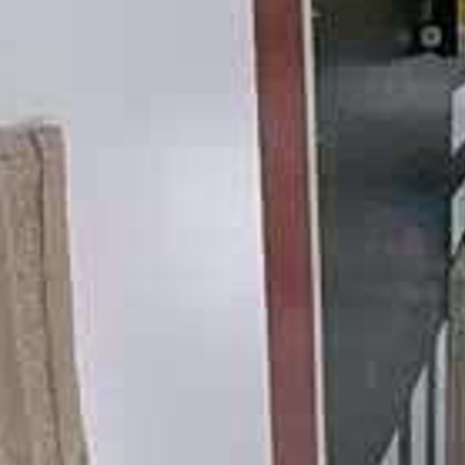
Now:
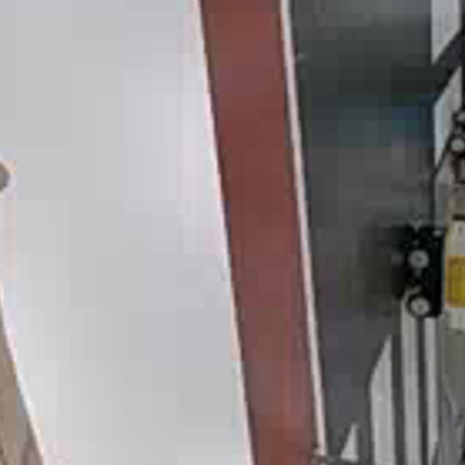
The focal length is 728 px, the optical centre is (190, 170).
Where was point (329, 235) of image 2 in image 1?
[342, 319]
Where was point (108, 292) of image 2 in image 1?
[165, 292]
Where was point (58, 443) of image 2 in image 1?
[115, 418]
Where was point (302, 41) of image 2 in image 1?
[325, 125]
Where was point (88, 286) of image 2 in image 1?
[149, 282]
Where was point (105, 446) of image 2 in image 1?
[151, 433]
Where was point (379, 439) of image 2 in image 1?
out of view
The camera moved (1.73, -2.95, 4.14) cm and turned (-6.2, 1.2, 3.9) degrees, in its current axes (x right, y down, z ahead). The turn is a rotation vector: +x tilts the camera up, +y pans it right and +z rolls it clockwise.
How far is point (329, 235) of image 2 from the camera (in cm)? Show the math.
Same point in image 1: (342, 319)
Lens distortion: small
Without the rotation = (342, 319) rotated by (6.2, -1.2, -3.9) degrees = (331, 228)
Parallax in y = 228 − 235 = -7 px, too small to triangulate
Estimated depth ≈ 356.6 cm
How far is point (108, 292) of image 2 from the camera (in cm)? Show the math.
Same point in image 1: (165, 292)
Lens distortion: small
Without the rotation = (165, 292) rotated by (6.2, -1.2, -3.9) degrees = (156, 214)
Parallax in y = 214 − 292 = -78 px
Pixels from centre = 214 − 170 = 44 px
Depth = (focal length × move down − pixels from centre × move ahead) / parallax = (728 × (-2.95) − 44 × 4.14) / (-78) = (-2147.6 − 182.16) / (-78) = -2329.76 / (-78) = 29.9 cm
